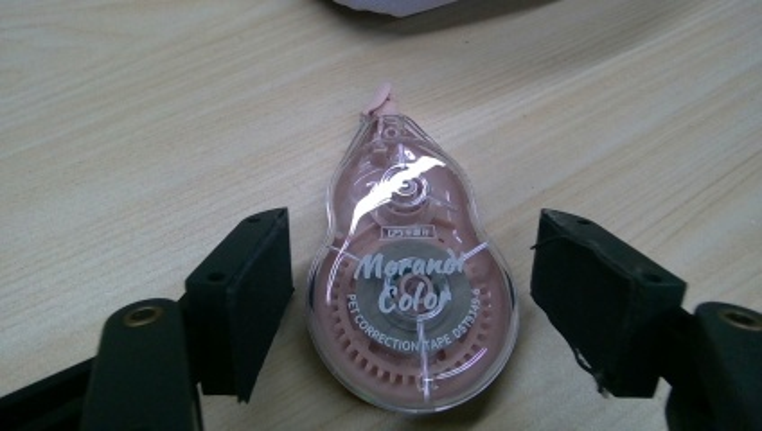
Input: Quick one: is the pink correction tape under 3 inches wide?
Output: yes
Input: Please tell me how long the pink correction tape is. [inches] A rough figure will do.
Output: approximately 3 inches
